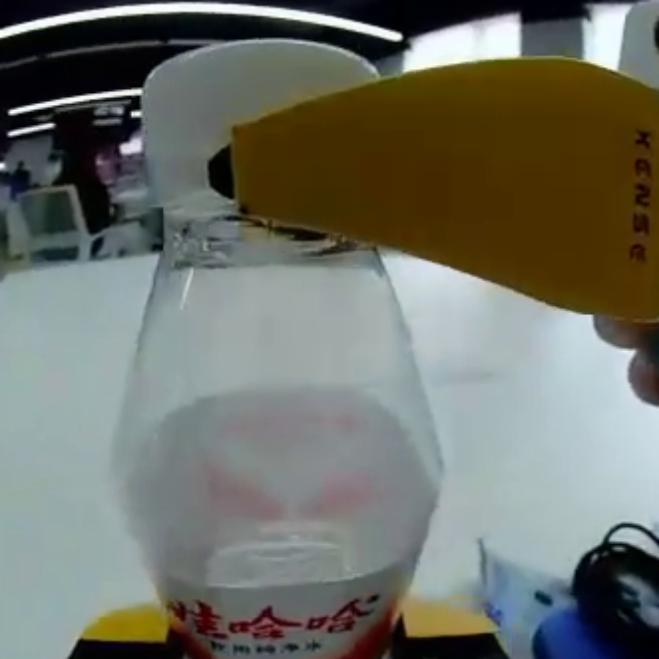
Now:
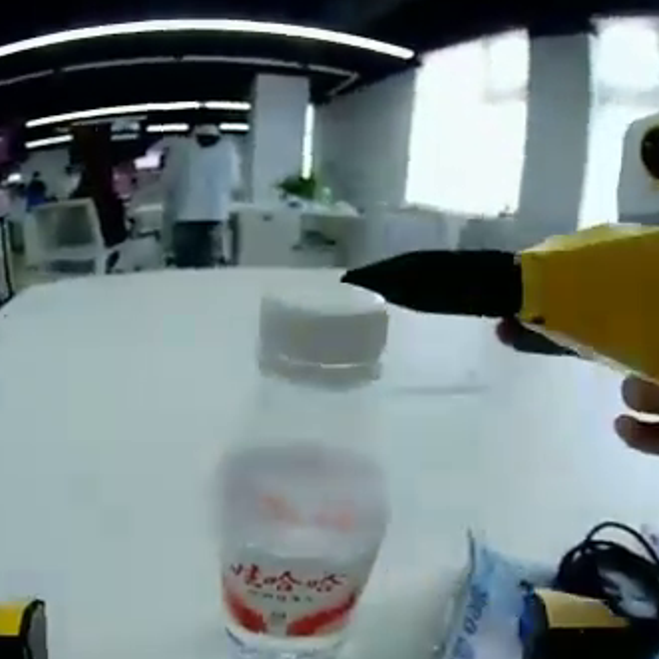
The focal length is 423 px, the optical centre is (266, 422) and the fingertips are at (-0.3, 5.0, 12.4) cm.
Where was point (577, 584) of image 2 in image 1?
[591, 591]
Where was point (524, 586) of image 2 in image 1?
[540, 598]
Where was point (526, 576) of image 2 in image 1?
[541, 587]
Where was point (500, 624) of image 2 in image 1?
[518, 642]
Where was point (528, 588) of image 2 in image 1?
[543, 600]
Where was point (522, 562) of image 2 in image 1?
[537, 572]
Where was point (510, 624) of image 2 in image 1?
[527, 641]
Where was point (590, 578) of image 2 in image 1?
[606, 584]
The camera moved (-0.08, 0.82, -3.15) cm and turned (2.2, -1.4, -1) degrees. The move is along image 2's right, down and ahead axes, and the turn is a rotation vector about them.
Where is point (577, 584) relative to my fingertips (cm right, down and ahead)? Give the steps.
Match in image 1: (591, 591)
Lens distortion: too large to triangulate
Depth by eye ≈ 19.8 cm
Right of the camera ≈ 19.6 cm
Down from the camera ≈ 10.2 cm
From the fingertips = (right, down, depth) - fingertips = (19.6, 10.2, 19.8) - (-0.3, 5.0, 12.4) = (19.9, 5.2, 7.4) cm
Would the fingertips close on that exact spot? no
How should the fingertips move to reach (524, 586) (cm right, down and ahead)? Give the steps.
Match in image 1: (540, 598)
Lens distortion: too large to triangulate
Depth by eye ≈ 21.3 cm
Right of the camera ≈ 16.1 cm
Down from the camera ≈ 10.2 cm
From the fingertips = (right, down, depth) - fingertips = (16.1, 10.2, 21.3) - (-0.3, 5.0, 12.4) = (16.4, 5.2, 8.9) cm
Would the fingertips close on that exact spot? no
